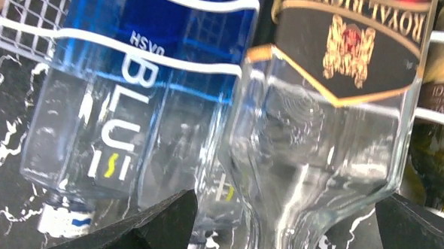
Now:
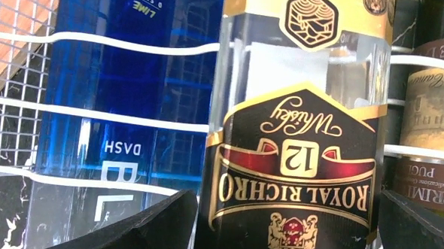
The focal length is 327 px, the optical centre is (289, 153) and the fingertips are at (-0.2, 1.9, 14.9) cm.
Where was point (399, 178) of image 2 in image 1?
[421, 103]
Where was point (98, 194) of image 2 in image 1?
[115, 84]
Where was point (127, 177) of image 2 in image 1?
[146, 77]
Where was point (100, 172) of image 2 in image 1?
[121, 64]
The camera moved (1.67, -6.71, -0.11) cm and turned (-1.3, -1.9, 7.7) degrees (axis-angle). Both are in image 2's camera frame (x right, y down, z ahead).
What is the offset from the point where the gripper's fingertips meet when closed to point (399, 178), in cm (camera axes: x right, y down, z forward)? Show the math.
Same point in image 1: (421, 103)
Lens distortion: small
Corrected for the turn = (421, 103) rotated by (1.3, 1.9, -7.7) degrees = (426, 76)
Shift in y = 76 − 178 = -102 px
Pixels from centre = 76 − 153 = -77 px
Depth = (focal length × move down − pixels from centre × move ahead) / shift = (327 × (-6.71) − (-77) × (-0.11)) / (-102) = (-2194.17 − 8.47) / (-102) = -2202.64 / (-102) = 21.6 cm
Right of the camera = (x − centre x) × depth / focal length = (399 − 289) × 21.6 / 327 = 7.3 cm
Down from the camera = (y − centre y) × depth / focal length = (178 − 153) × 21.6 / 327 = 1.7 cm
From the fingertips = (right, down, depth) − fingertips = (7.3, 1.7, 21.6) − (-0.2, 1.9, 14.9) = (7.5, -0.2, 6.7) cm
Is that point where the fingertips would close? no
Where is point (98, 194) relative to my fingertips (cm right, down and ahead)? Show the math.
Same point in image 1: (115, 84)
Lens distortion: small
Corrected for the turn = (115, 84) rotated by (1.3, 1.9, -7.7) degrees = (120, 100)
Shift in y = 100 − 194 = -94 px
Pixels from centre = 100 − 153 = -53 px
Depth = (focal length × move down − pixels from centre × move ahead) / shift = (327 × (-6.71) − (-53) × (-0.11)) / (-94) = (-2194.17 − 5.83) / (-94) = -2200 / (-94) = 23.4 cm
Right of the camera = (x − centre x) × depth / focal length = (98 − 289) × 23.4 / 327 = -13.7 cm
Down from the camera = (y − centre y) × depth / focal length = (194 − 153) × 23.4 / 327 = 2.9 cm
From the fingertips = (right, down, depth) − fingertips = (-13.7, 2.9, 23.4) − (-0.2, 1.9, 14.9) = (-13.5, 1.0, 8.5) cm
Is that point where the fingertips would close? no
